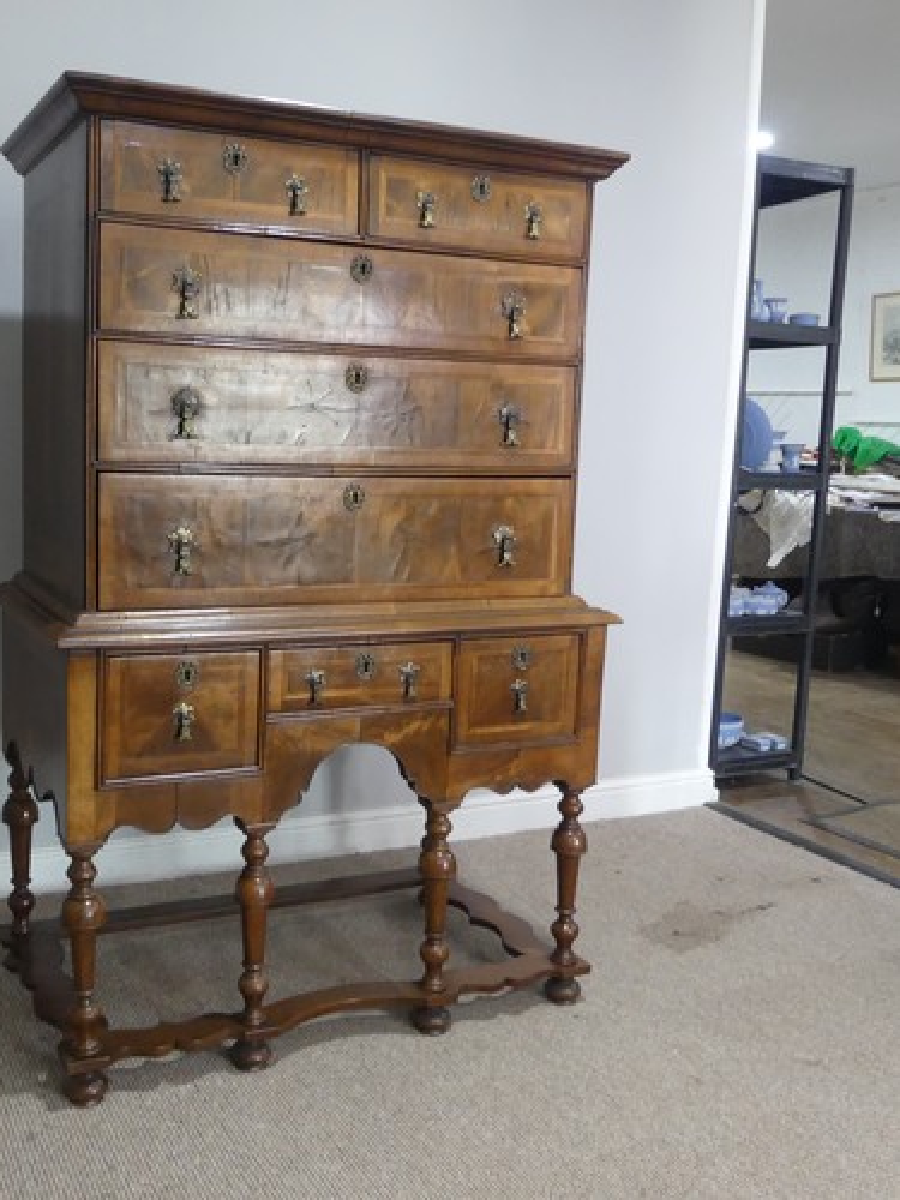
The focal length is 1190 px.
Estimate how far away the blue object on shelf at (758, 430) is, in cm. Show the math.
Edge pixels: (754, 399), (750, 471)
True size ≈ 20.3 cm
Apparent size = √((754 − 750)² + (471 − 399)²) = 72 px
Depth = focal length × true size ÷ apparent size = 1190 × 20.3 ÷ 72 = 335.5 cm
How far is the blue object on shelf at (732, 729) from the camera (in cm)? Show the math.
Edge pixels: (728, 712), (728, 749)
True size ≈ 10.6 cm
Apparent size = 749 − 712 = 37 px
Depth = focal length × true size ÷ apparent size = 1190 × 10.6 ÷ 37 = 340.9 cm
